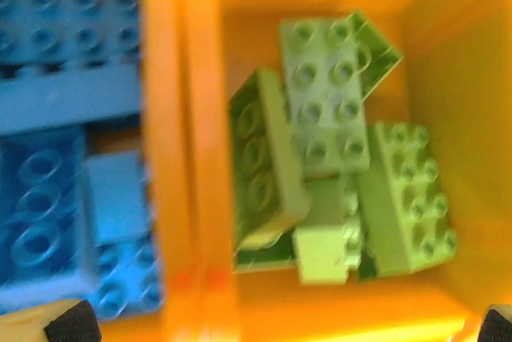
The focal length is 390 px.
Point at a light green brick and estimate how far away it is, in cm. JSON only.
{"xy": [328, 238], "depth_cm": 14.9}
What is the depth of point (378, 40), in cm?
16.8
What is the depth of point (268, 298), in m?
0.174
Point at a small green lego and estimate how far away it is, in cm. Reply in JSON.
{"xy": [376, 57], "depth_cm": 17.2}
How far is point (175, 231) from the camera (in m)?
0.107
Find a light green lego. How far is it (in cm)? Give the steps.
Pixel: (412, 238)
Edge pixels: (380, 122), (419, 270)
Apparent size = √((419 − 380)² + (270 − 122)²) = 153 px
True size ≈ 6.3 cm
Distance = focal length × true size / apparent size = 390 × 6.3 / 153 = 16.1 cm
